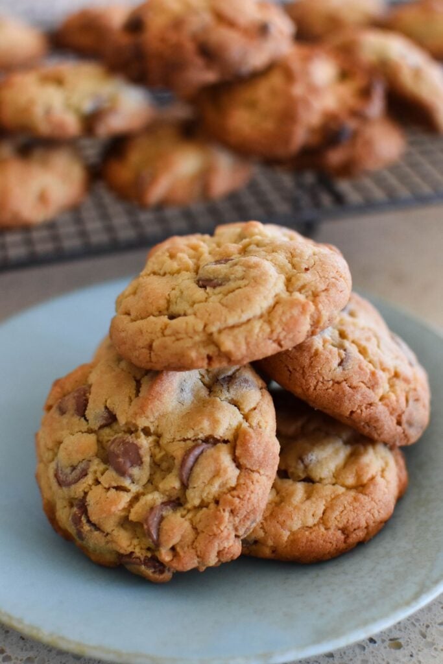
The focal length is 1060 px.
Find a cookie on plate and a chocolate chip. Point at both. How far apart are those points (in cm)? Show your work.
Cookie on plate: pixel (156, 463), depth ≈ 31.7 cm
Chocolate chip: pixel (194, 456), depth ≈ 31.1 cm
Gap across the image ≈ 1.2 cm
Depth gap = 31.7 − 31.1 = 0.6 cm
Straight-line distance = √(gap across the image² + depth gap²) = √(1.2² + 0.6²) = 1.3 cm
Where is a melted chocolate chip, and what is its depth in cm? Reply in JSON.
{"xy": [157, 519], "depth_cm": 30.8}
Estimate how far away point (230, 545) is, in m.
0.31
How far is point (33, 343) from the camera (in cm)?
40.9
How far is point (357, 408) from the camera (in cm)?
32.9
